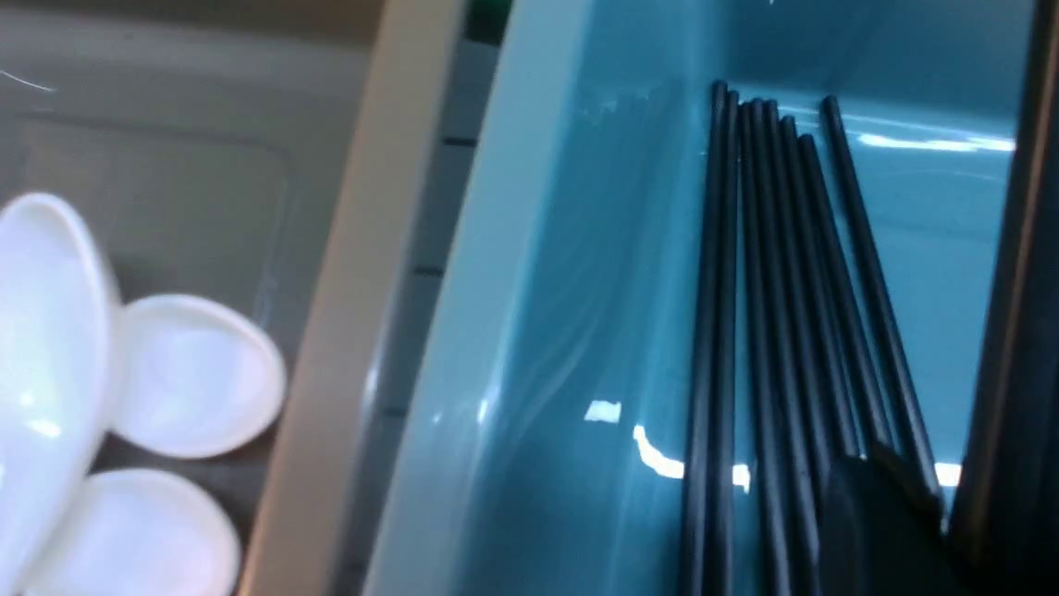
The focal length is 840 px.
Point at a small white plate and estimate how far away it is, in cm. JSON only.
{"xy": [137, 562], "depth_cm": 21.0}
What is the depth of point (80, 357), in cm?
20.7
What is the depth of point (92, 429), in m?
0.207
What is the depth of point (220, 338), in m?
0.218
